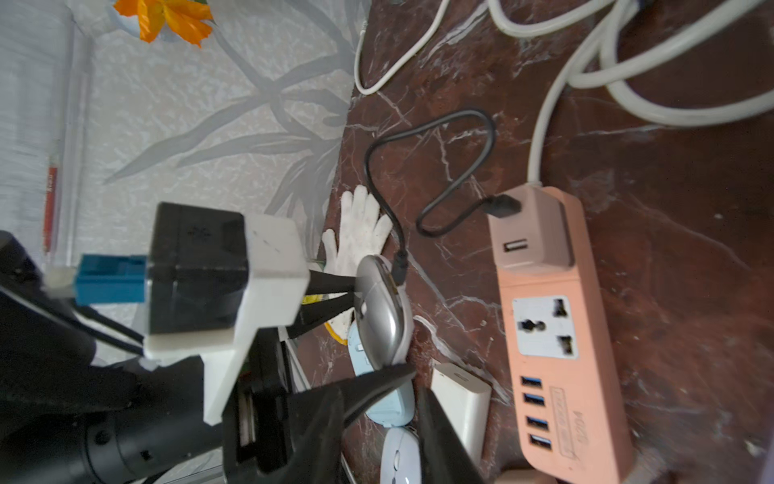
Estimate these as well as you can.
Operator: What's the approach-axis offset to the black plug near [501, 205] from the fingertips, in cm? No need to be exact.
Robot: 7
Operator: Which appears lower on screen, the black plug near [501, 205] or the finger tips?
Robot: The finger tips.
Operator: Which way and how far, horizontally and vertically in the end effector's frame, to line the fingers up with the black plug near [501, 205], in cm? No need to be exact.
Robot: right by 6, then up by 4
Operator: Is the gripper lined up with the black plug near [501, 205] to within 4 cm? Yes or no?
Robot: No.
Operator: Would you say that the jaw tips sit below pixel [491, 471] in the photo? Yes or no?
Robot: No.
